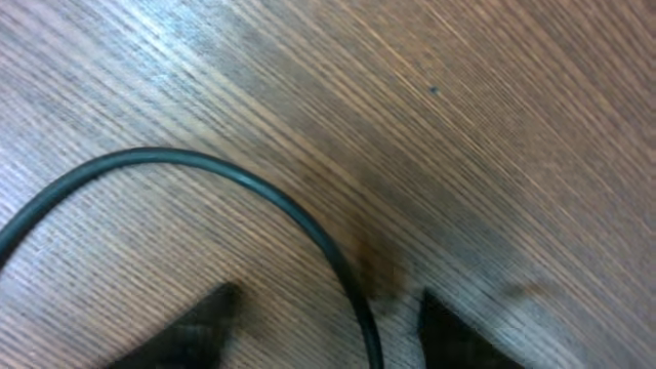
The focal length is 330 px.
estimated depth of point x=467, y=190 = 107 mm
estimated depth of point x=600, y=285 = 119 mm
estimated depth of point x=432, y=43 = 98 mm
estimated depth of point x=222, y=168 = 96 mm
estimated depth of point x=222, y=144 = 96 mm
